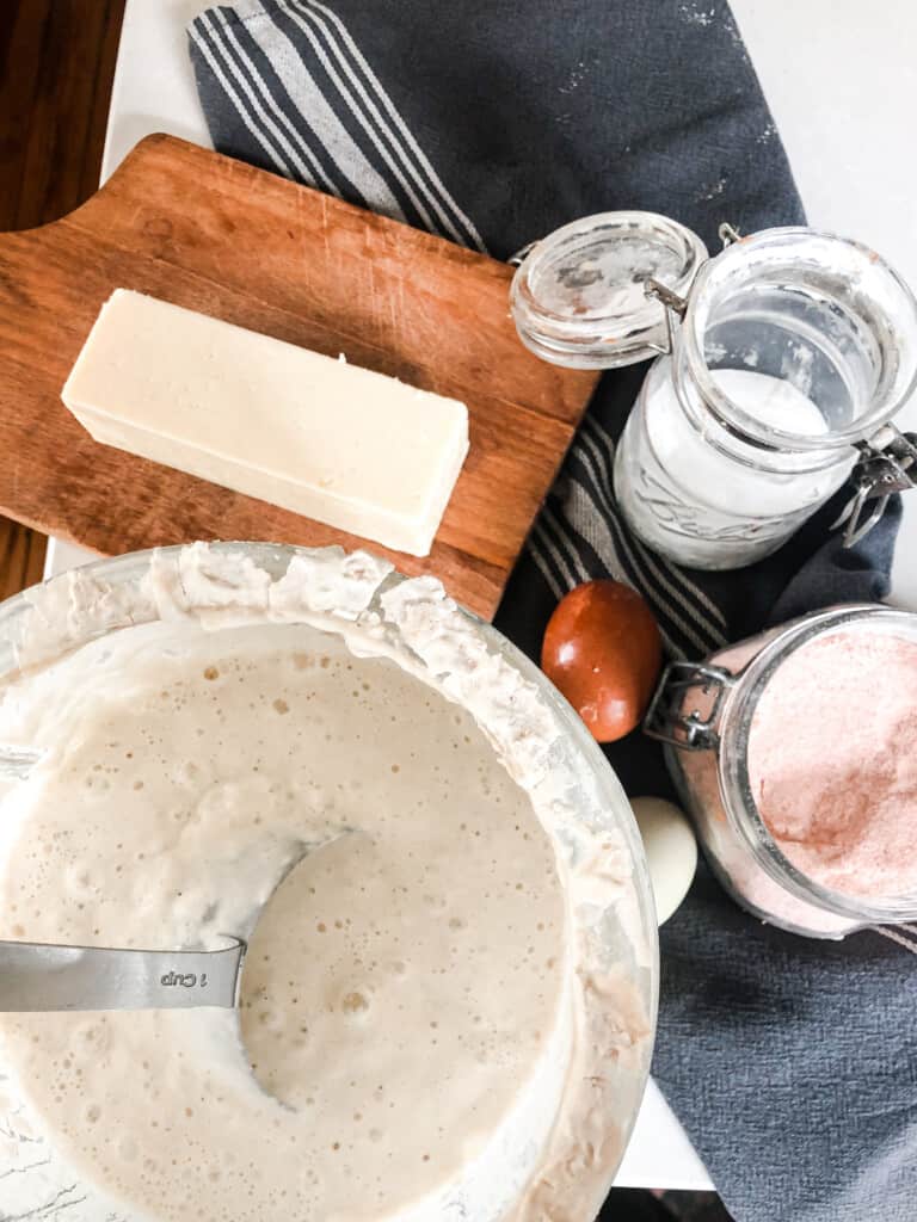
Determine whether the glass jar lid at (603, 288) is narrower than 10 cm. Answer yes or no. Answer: yes
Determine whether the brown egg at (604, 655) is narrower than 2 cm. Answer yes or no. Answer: no
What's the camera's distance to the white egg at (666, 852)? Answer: around 62.4 cm
